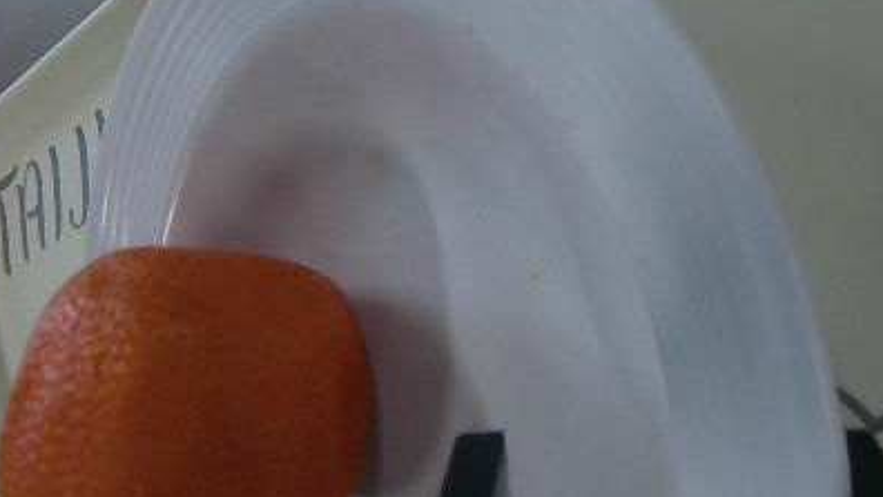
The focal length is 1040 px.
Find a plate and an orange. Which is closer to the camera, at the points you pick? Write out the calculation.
Plate: at (398, 83), depth ≈ 22.1 cm
Orange: at (190, 411), depth ≈ 19.7 cm
Depths: 19.7 < 22.1
Answer: orange
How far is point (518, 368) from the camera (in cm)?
21.7
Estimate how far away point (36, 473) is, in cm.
19.1
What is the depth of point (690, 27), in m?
0.20
